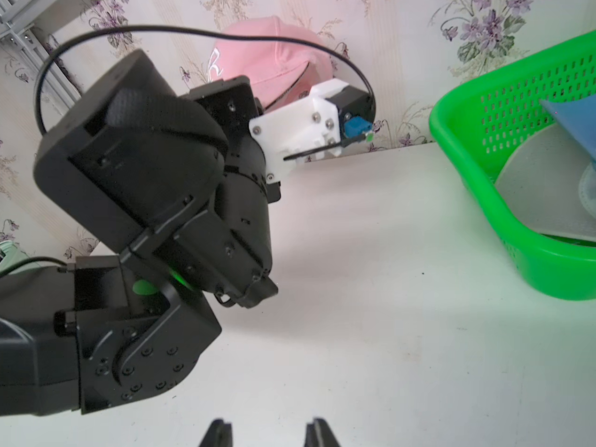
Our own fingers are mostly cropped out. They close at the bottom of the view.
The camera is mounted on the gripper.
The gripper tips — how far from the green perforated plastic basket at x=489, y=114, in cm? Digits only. 43.4
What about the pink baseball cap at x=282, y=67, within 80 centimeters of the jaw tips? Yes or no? Yes
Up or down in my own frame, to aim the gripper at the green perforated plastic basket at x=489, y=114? up
